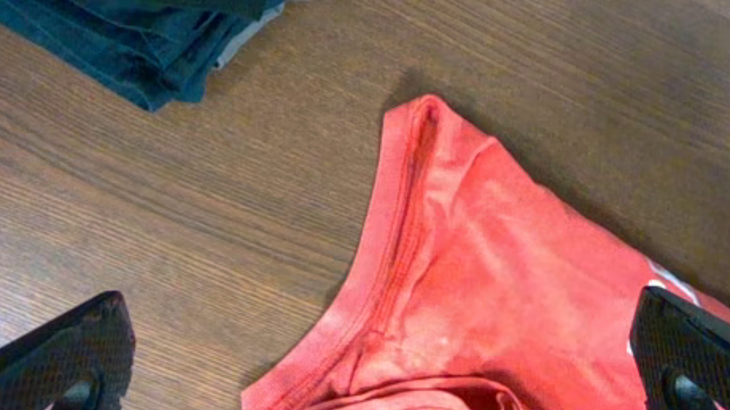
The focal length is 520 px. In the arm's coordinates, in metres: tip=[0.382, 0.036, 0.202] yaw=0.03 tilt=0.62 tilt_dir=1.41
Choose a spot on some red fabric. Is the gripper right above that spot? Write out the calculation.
Red fabric: pixel (471, 329)
Where the gripper would land: (333, 247)
Offset right in the image ~ 0.081 m
Offset up in the image ~ -0.046 m
Image right, in the arm's axes = (cos(yaw), sin(yaw)) = (cos(0.03), sin(0.03)) = (1.000, 0.030)
Image up, in the arm's axes = (-sin(yaw), cos(yaw)) = (-0.030, 1.000)
Move = offset right * image right + offset up * image up = 0.081 * (1.000, 0.030) + (-0.046) * (-0.030, 1.000) = (0.082, -0.044) m
Target = tip + move = (0.382, 0.036) + (0.082, -0.044) = (0.464, -0.008) m
Length of the move = sqrt(0.082**2 + (-0.044)**2) = 0.093 m
Lined up (within 0.02 m)? 0.093 >= 0.02, so no
